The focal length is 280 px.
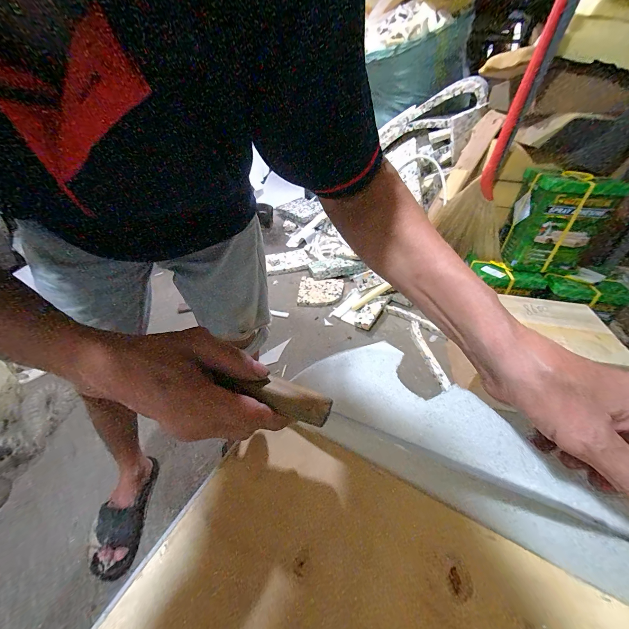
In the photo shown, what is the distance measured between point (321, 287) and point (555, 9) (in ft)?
4.275

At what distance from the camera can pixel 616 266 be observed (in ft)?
3.350

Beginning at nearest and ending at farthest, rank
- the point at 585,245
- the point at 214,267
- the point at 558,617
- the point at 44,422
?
the point at 558,617, the point at 214,267, the point at 44,422, the point at 585,245

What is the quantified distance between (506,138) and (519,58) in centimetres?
25.4

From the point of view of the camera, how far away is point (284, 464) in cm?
24.1

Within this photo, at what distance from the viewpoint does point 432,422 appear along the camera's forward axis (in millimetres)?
231

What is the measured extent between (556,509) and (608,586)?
0.049 meters

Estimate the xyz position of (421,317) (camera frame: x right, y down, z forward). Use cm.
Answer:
(54.6, 1.3, 140.4)

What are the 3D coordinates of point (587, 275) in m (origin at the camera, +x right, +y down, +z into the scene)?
(1.079, -0.155, 1.093)

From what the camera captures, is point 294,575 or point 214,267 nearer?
point 294,575

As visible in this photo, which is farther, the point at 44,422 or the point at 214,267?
the point at 44,422

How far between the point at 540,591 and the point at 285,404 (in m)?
0.209

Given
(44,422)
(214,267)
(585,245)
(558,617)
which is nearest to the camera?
(558,617)

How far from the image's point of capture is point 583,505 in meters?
0.186

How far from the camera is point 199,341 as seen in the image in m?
0.220

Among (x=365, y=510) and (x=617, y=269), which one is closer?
(x=365, y=510)

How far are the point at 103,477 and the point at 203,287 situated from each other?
0.891 meters

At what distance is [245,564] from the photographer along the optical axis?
0.190 metres

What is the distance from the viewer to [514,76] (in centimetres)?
101.5

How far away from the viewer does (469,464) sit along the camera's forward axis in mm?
214

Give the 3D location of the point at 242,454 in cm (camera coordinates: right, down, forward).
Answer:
(-6.4, 12.5, 24.6)

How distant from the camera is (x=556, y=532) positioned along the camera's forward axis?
0.190 metres

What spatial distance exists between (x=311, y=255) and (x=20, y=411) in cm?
156.4
